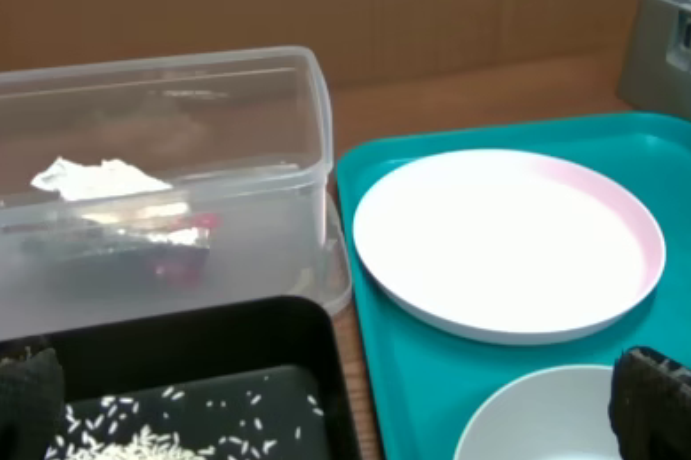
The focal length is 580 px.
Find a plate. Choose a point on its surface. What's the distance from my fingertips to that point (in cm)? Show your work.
Where the fingertips would meet: pixel (334, 369), depth ≈ 9.5 cm
Plate: pixel (508, 244), depth ≈ 37.1 cm
Forward = object depth - fingertip depth = 37.1 - 9.5 = 27.6 cm
Right of the fingertips ≈ 11.0 cm
Down from the fingertips ≈ 1.7 cm
Distance = √(forward² + right² + down²) = √(27.6² + 11.0² + 1.7²) = 29.8 cm
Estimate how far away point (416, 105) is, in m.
0.583
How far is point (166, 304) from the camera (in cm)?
31.0
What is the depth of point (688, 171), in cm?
43.7
